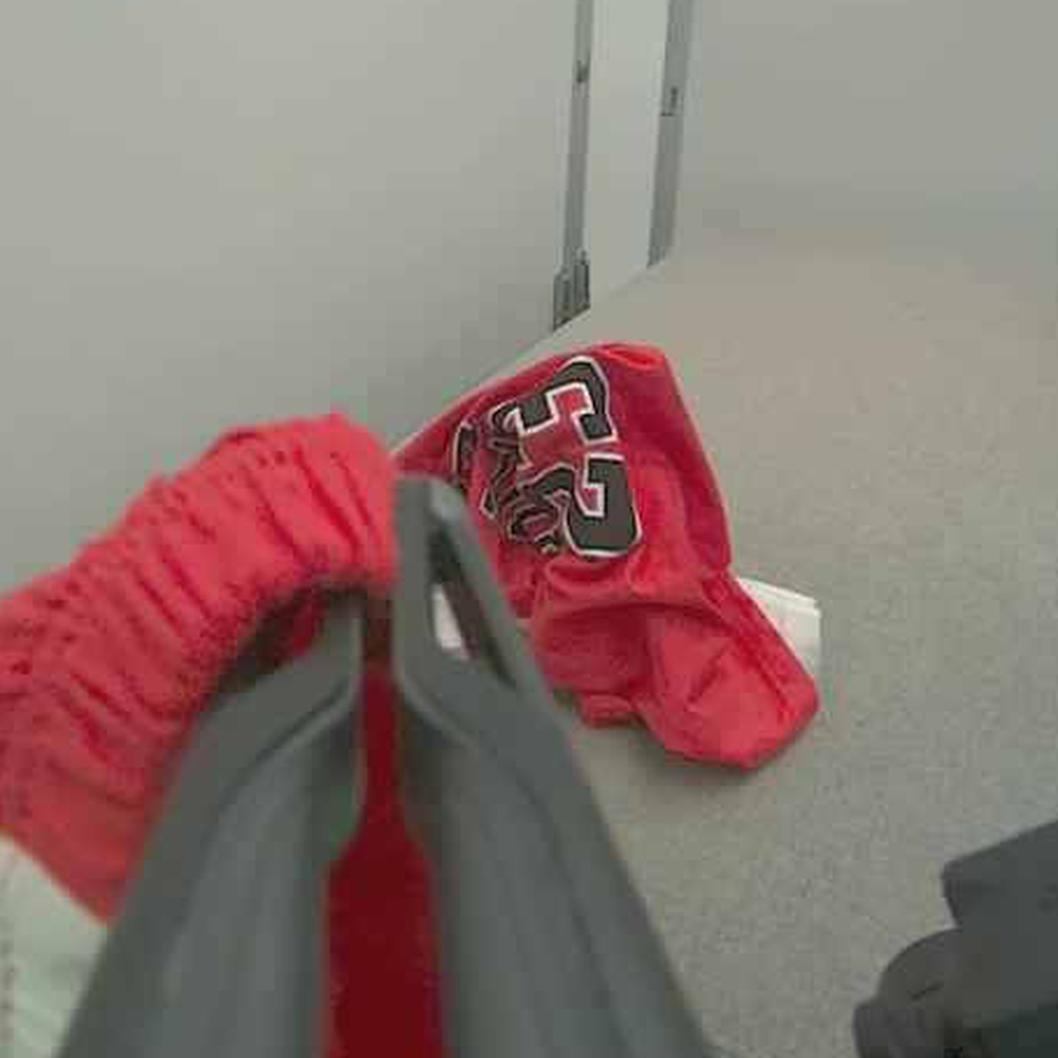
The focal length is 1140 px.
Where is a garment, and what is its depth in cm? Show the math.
Position in the image: (563, 449)
Endpoints: (509, 380), (770, 754)
Apparent size = √((770 − 509)² + (754 − 380)²) = 456 px
Actual size ≈ 19.0 cm
Distance from the camera = focal length × actual size ÷ apparent size = 1140 × 19.0 ÷ 456 = 47.5 cm
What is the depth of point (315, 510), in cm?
8.6
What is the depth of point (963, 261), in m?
1.09
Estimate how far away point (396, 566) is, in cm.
8.5
